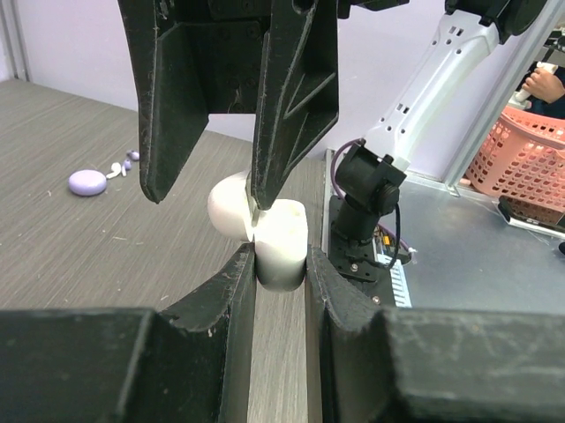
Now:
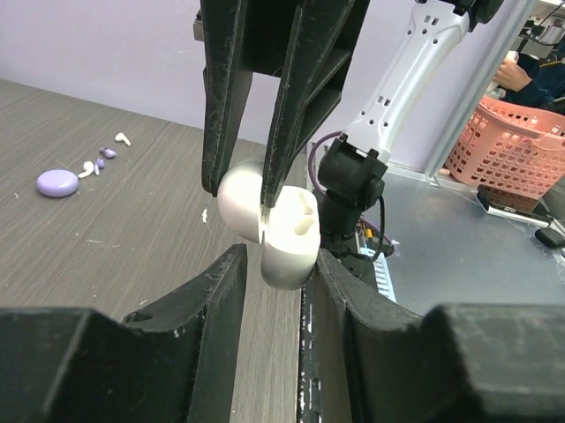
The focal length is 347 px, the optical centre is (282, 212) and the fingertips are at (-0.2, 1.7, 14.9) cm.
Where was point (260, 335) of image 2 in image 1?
[276, 334]
